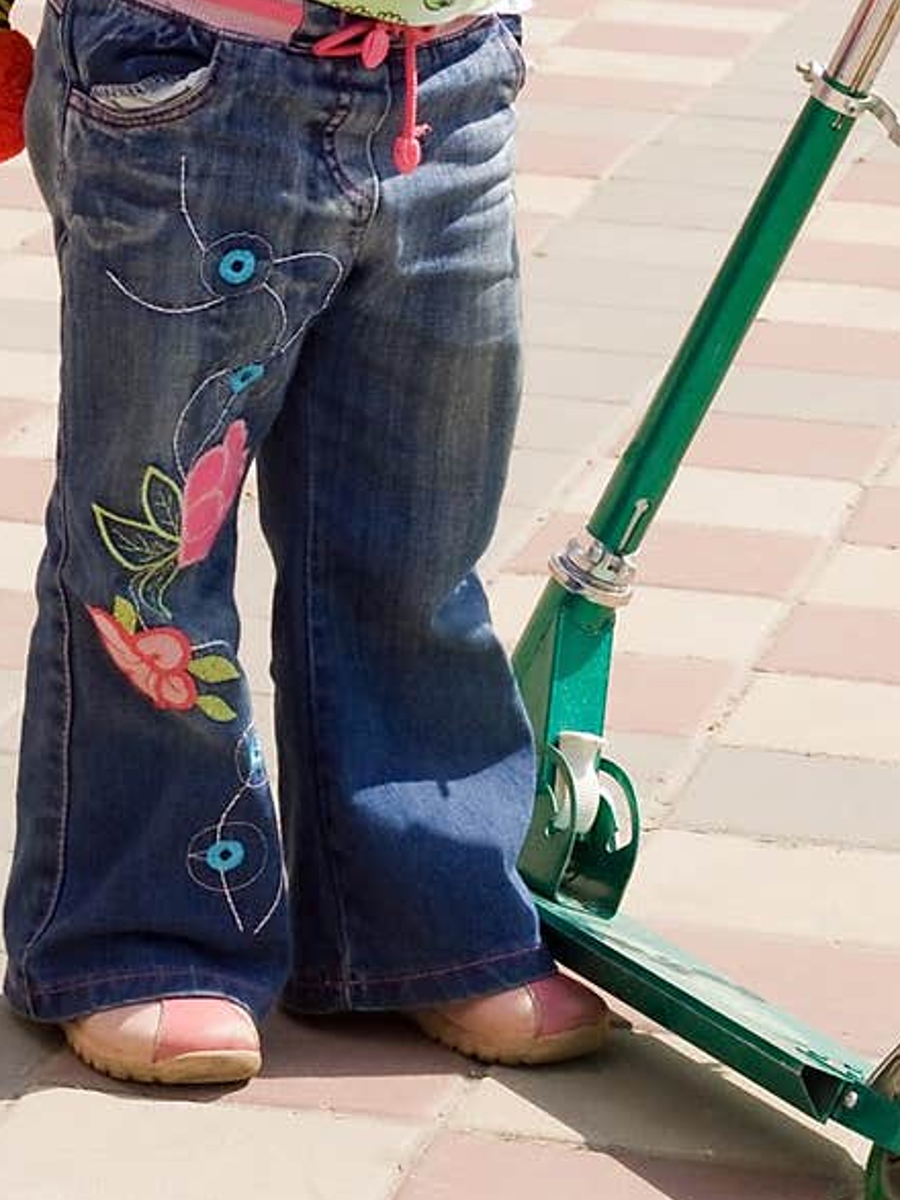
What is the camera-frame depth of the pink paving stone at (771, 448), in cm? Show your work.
Edges: (702, 436), (874, 455)
Actual size parallel to the image plane ≈ 21.0 cm
Apparent size = sqrt((874 - 702)^2 + (455 - 436)^2) = 173 px
Focal length ≈ 4270 px
Distance from the camera = focal length * actual size / apparent size = 4270 * 21.0 / 173 = 518.3 cm
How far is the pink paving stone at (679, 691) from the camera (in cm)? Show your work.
Edges: (614, 688), (729, 688)
Actual size parallel to the image plane ≈ 11.5 cm
Apparent size = 729 - 614 = 115 px
Distance from the camera = focal length * actual size / apparent size = 4270 * 11.5 / 115 = 427.0 cm
